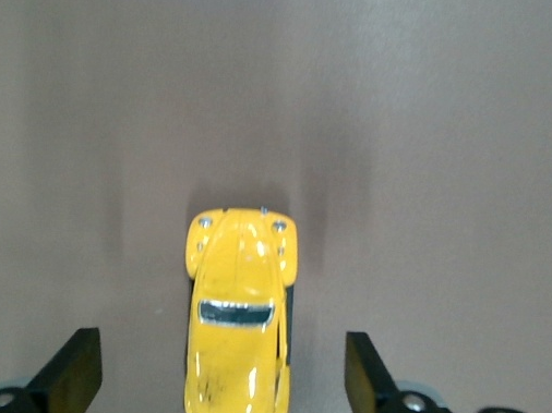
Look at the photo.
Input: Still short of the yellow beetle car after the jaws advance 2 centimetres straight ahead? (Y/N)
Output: N
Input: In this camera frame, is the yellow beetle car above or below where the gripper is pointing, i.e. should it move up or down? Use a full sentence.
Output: As shown by the wrist cam, the gripper reaches the yellow beetle car in aim by moving up.
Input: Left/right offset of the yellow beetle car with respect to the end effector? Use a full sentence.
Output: The left-right offset of the yellow beetle car with respect to the end effector is 0.6 centimetres right.
